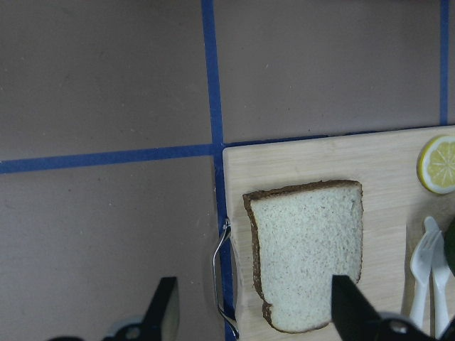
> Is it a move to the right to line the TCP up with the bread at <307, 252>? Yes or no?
Yes.
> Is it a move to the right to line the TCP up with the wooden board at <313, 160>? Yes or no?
Yes.
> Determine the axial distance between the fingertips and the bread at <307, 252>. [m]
About 0.133 m.
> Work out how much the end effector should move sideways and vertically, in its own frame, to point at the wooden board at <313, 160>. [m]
Right: 0.063 m, up: 0.055 m.
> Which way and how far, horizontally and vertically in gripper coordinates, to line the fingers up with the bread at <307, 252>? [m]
Right: 0.058 m, down: 0.028 m.
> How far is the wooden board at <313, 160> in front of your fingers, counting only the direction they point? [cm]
Approx. 14.3 cm.
